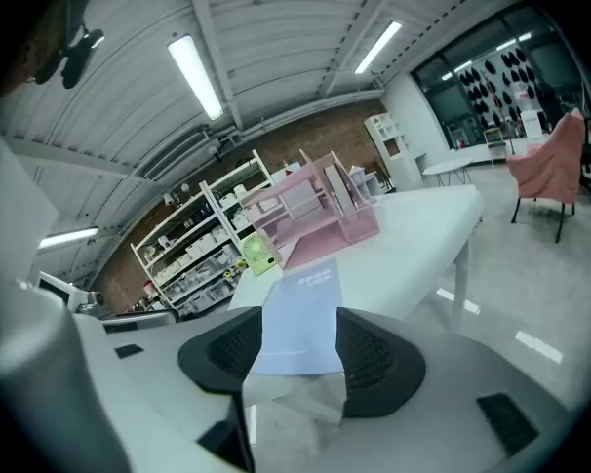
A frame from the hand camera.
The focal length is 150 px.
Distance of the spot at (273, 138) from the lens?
2.75 m
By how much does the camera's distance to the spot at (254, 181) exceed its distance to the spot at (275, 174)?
0.52 m
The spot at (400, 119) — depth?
2.68 m
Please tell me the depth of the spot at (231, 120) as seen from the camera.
2.19 m
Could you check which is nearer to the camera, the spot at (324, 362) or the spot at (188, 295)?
the spot at (324, 362)
